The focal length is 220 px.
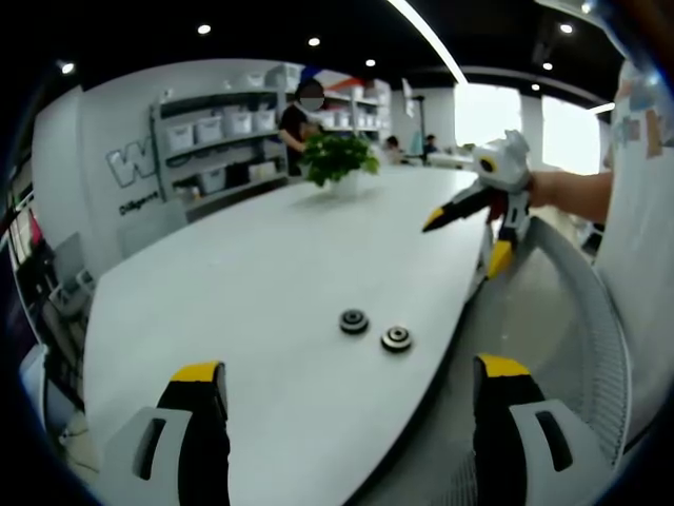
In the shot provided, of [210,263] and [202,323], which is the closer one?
[202,323]

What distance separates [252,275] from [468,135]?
511.5 cm

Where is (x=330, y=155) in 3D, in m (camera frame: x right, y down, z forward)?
(-0.058, -0.417, 0.838)

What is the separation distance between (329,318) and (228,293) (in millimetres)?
240

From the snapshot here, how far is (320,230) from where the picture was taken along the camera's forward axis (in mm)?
676

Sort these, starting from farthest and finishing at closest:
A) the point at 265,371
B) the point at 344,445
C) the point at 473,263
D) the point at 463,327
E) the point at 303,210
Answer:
1. the point at 303,210
2. the point at 473,263
3. the point at 463,327
4. the point at 265,371
5. the point at 344,445

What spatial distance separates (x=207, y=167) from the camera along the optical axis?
217.3cm

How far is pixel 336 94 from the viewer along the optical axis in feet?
8.913

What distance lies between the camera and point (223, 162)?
7.578ft

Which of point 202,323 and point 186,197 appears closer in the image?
point 202,323

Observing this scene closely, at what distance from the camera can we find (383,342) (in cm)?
28.9

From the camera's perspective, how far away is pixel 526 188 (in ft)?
0.720

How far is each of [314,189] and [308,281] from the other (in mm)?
881

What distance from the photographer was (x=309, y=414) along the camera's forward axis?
0.214 meters

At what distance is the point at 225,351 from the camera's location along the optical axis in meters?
0.297

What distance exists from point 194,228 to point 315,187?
0.722m

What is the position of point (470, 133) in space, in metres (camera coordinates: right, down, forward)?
(2.703, -2.693, 3.706)

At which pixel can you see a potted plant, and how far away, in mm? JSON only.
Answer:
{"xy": [339, 160], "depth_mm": 849}
